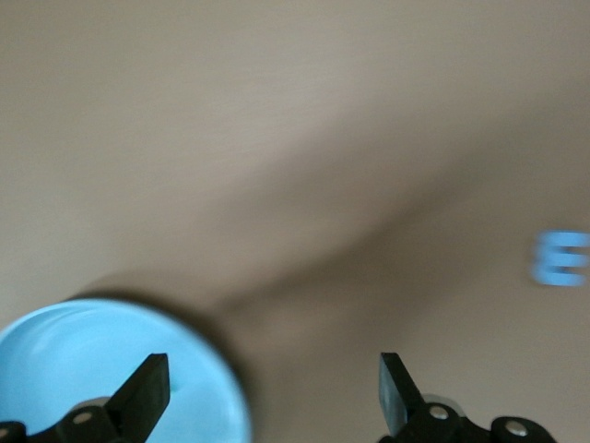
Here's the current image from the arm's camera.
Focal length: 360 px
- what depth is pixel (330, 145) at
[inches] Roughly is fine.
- 9 inches
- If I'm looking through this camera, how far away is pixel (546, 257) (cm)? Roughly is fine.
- 23 centimetres
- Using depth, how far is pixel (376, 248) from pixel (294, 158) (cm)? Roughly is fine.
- 8 centimetres
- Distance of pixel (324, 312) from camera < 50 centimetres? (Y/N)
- Y
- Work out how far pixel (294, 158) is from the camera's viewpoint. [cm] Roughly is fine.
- 23 centimetres
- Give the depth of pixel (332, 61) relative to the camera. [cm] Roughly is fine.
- 21 centimetres
